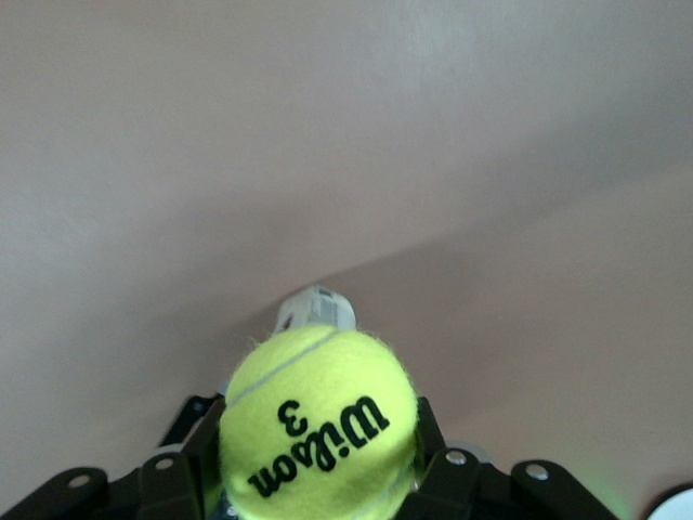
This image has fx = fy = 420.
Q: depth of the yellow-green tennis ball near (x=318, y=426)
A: 0.12 m
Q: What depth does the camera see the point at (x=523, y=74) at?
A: 0.37 m
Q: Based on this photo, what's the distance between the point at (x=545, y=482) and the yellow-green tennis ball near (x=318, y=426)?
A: 0.06 m
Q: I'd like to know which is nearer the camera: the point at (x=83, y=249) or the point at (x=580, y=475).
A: The point at (x=83, y=249)
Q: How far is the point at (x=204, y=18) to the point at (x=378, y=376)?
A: 0.34 m
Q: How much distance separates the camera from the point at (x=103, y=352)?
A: 0.42 m
